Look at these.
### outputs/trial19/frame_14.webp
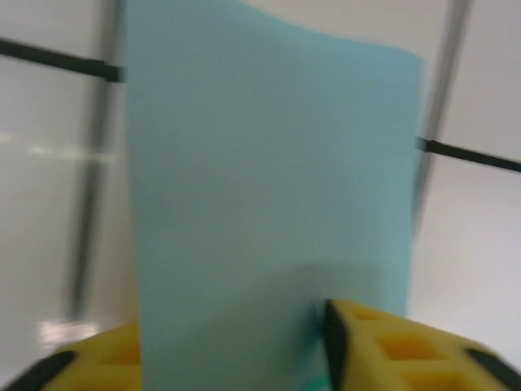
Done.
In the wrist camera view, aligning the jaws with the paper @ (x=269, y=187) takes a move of 0.0 cm to the right and 3.4 cm up.
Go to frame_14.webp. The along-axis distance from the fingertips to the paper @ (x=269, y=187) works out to 1.7 cm.
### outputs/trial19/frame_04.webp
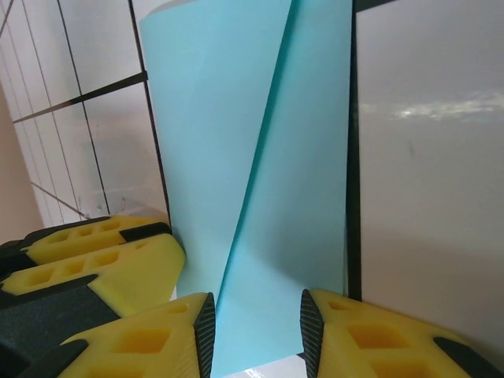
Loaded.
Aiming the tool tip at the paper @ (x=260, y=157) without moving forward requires 0.0 cm to the right and 3.9 cm up.
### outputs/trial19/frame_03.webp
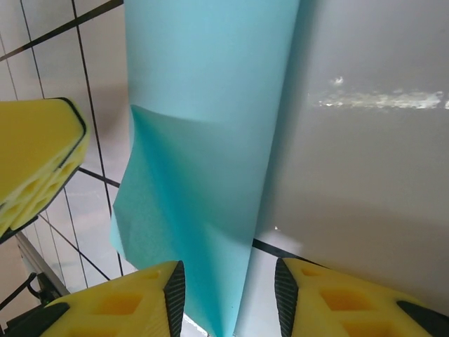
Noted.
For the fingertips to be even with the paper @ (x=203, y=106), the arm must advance 4.1 cm.
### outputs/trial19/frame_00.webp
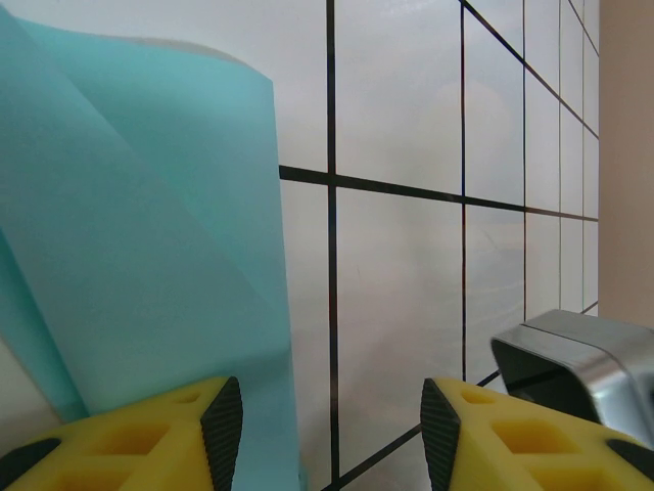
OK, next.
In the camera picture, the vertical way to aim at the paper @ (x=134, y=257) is up.
